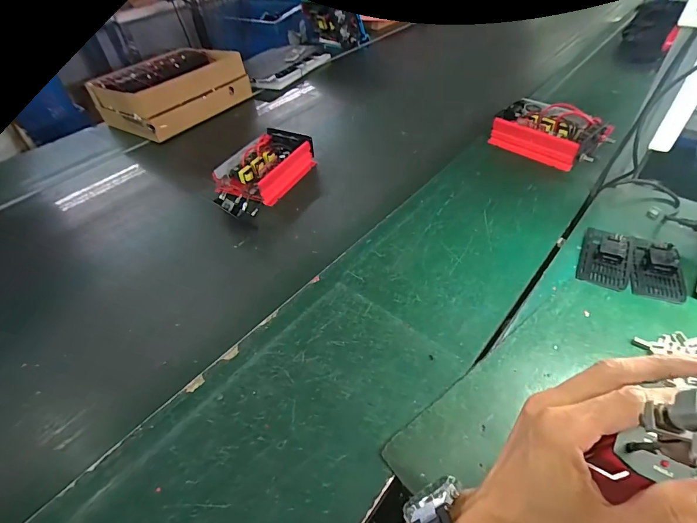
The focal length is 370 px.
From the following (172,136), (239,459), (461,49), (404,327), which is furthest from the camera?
(461,49)

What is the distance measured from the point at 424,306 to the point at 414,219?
0.204m

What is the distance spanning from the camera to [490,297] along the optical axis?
577 millimetres

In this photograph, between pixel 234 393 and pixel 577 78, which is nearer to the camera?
pixel 234 393

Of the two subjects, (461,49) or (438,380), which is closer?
(438,380)

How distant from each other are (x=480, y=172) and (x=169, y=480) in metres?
0.778

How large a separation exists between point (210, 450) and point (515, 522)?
1.191 ft

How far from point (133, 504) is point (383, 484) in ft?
0.934

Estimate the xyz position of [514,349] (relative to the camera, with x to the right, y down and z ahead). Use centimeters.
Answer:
(23.2, 12.3, 51.4)

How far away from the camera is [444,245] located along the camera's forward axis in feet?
2.184

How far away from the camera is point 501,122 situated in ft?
2.853

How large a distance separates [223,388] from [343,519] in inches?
8.78

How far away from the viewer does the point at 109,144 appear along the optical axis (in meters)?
1.154

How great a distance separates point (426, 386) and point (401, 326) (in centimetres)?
9.9

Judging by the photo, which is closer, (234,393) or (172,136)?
(234,393)

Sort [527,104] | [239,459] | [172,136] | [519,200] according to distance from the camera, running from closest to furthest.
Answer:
[239,459] → [519,200] → [527,104] → [172,136]

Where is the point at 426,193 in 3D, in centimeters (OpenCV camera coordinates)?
(16.5, -14.2, 77.6)

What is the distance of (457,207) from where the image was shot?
73.8cm

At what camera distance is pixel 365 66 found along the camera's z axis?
144.5 cm

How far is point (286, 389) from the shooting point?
1.633 ft

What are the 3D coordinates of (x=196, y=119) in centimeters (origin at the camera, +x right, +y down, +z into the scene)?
(-43.6, -40.7, 106.0)

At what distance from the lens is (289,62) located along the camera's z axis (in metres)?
1.283

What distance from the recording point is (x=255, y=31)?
4.591ft
